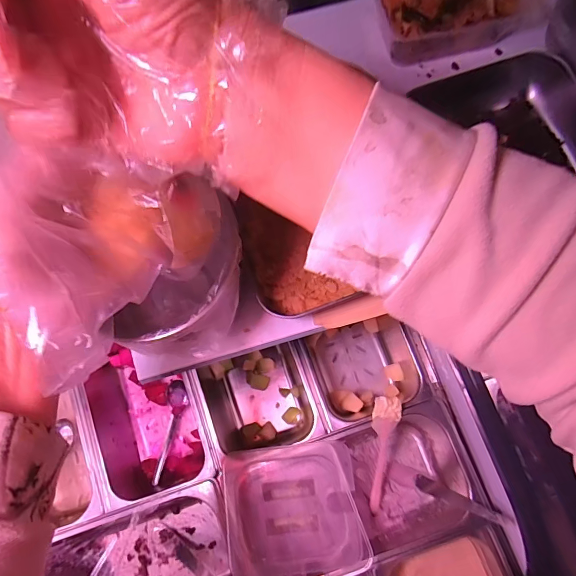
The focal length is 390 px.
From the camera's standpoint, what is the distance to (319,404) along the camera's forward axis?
1.762ft

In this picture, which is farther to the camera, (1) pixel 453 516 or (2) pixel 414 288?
(1) pixel 453 516

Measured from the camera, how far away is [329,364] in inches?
25.09

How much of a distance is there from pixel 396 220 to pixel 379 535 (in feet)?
1.709

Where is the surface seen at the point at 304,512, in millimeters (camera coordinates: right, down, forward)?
(24, 305, 479)

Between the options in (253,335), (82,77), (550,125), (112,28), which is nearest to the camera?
(112,28)

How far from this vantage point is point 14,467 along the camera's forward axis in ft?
0.601

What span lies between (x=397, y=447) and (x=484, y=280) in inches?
20.48

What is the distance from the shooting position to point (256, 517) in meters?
0.479

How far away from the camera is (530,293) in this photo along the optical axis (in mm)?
165

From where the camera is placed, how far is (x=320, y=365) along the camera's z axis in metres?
0.638

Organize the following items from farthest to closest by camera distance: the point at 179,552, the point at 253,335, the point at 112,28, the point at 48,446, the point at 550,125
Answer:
the point at 179,552, the point at 550,125, the point at 253,335, the point at 48,446, the point at 112,28

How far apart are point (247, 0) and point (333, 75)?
1.67 inches

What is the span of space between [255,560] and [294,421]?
215mm

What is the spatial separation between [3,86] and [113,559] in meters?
0.653

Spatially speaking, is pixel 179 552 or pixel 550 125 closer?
pixel 550 125

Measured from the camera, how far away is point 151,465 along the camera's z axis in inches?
23.02

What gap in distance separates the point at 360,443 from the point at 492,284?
506 millimetres

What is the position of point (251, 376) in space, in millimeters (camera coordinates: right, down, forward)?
(-60, 156, 644)

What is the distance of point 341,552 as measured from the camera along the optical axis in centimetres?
45.7

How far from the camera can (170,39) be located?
0.532ft

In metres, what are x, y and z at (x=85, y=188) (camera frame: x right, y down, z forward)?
(-0.112, -0.052, 0.237)
